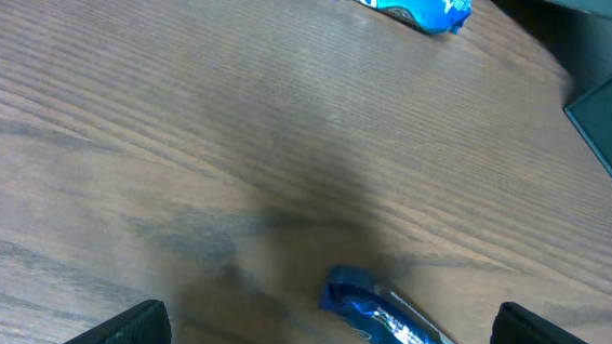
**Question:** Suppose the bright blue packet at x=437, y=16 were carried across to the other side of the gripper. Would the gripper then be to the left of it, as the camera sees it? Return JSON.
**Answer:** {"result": "no"}

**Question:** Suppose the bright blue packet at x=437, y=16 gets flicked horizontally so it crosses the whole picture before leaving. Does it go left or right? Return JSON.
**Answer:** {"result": "left"}

